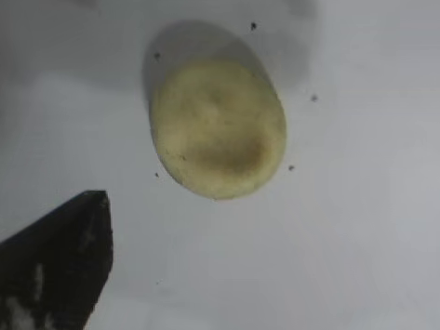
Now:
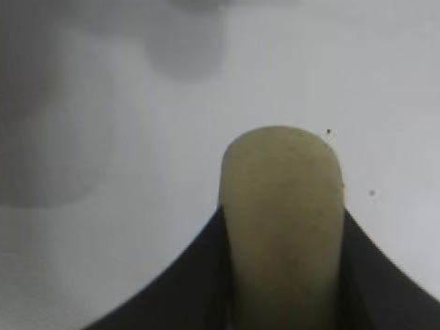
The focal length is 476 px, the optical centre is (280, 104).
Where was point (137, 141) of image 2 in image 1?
[8, 43]
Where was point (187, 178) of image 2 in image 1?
[77, 84]
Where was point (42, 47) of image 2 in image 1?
out of view
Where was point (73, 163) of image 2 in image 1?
out of view
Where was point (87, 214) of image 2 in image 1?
out of view
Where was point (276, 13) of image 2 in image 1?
out of view
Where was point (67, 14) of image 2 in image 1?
out of view
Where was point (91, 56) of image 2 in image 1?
out of view
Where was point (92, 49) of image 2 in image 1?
out of view
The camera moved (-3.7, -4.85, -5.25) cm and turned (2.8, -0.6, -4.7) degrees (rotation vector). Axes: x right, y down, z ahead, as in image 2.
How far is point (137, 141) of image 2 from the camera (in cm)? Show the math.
Match in image 1: (8, 43)
Lens distortion: small
Corrected for the turn = (8, 43) rotated by (-2.8, 0.6, 4.7) degrees = (21, 45)
Disparity in x = 21 - 137 = -116 px
Pixels from centre = 21 - 280 = -259 px
Depth = (focal length * move right - pixels from centre * move ahead) / disparity = (476 * (-3.7) - (-259) * (-5.25)) / (-116) = (-1761.2 - 1359.75) / (-116) = -3120.95 / (-116) = 26.9 cm
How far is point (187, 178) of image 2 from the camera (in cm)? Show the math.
Match in image 1: (77, 84)
Lens distortion: small
Corrected for the turn = (77, 84) rotated by (-2.8, 0.6, 4.7) degrees = (85, 91)
Disparity in x = 85 - 187 = -102 px
Pixels from centre = 85 - 280 = -195 px
Depth = (focal length * move right - pixels from centre * move ahead) / disparity = (476 * (-3.7) - (-195) * (-5.25)) / (-102) = (-1761.2 - 1023.75) / (-102) = -2784.95 / (-102) = 27.3 cm
